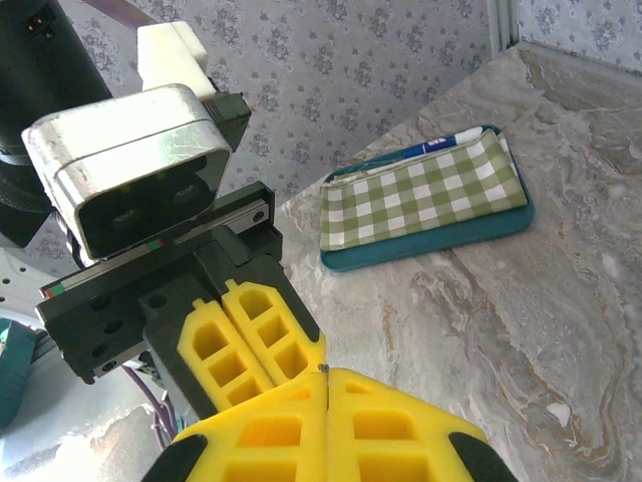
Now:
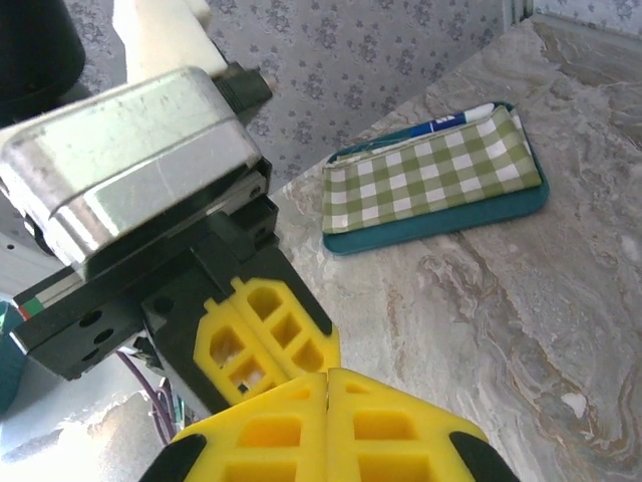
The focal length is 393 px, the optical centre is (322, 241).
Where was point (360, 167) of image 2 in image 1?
[356, 186]
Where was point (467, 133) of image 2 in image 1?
[458, 154]
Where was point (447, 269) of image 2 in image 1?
[439, 285]
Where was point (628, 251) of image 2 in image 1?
[608, 268]
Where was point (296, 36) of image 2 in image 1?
[295, 63]
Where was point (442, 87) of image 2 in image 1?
[434, 110]
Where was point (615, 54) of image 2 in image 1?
[594, 82]
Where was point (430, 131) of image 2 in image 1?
[423, 152]
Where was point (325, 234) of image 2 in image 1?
[323, 251]
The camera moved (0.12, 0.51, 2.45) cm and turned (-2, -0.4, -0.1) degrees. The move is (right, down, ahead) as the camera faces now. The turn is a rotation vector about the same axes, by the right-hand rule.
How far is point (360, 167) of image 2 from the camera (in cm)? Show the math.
In image 1: (356, 186)
Lens distortion: small
With the camera's turn undone = (356, 186) rotated by (2, 0.4, 0.1) degrees = (359, 172)
Disparity in y = 172 - 167 = 5 px, too small to triangulate
Depth by eye ≈ 65.0 cm
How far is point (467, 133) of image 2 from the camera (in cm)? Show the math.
In image 1: (458, 154)
Lens distortion: small
With the camera's turn undone = (458, 154) rotated by (2, 0.4, 0.1) degrees = (462, 140)
Disparity in y = 140 - 133 = 7 px, too small to triangulate
Depth by eye ≈ 59.1 cm
